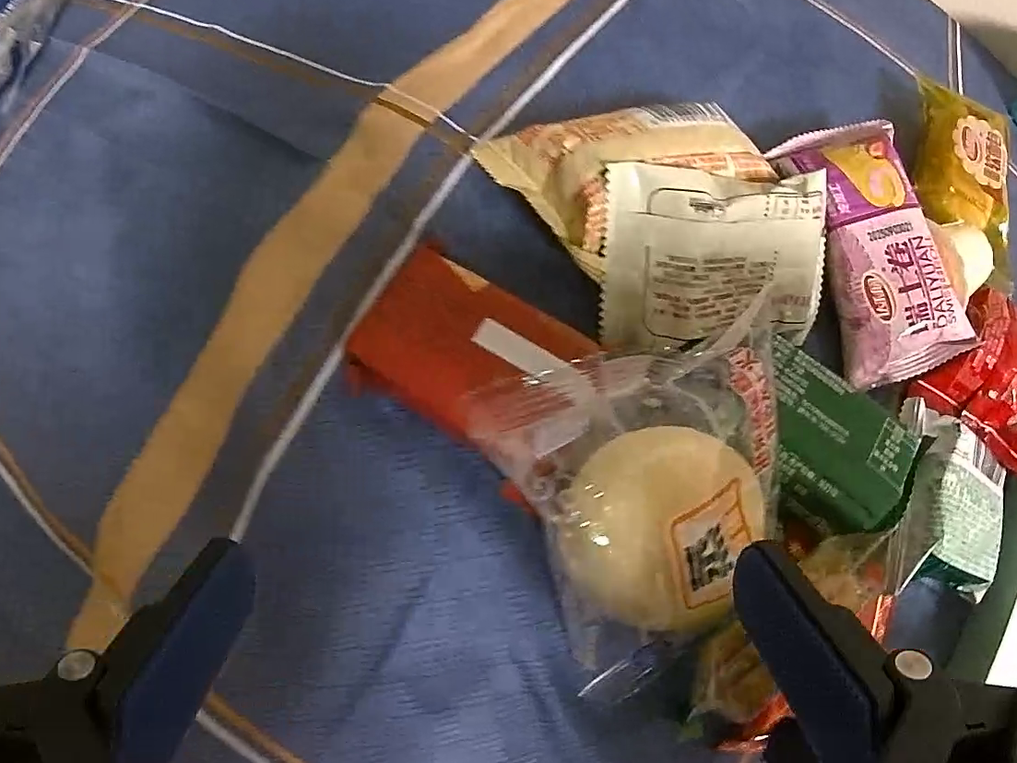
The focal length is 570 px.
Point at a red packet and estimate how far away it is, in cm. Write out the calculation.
Pixel: (444, 333)
Endpoints: (426, 417), (506, 293)
Size in the image = √((506 - 426)² + (417 - 293)²) = 148 px
Real size ≈ 4.3 cm
Depth = focal length × real size / size in the image = 570 × 4.3 / 148 = 16.6 cm
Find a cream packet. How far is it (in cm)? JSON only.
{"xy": [695, 241], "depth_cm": 15.4}
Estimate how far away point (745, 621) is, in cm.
9.6
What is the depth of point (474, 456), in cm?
17.4
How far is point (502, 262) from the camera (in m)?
0.191
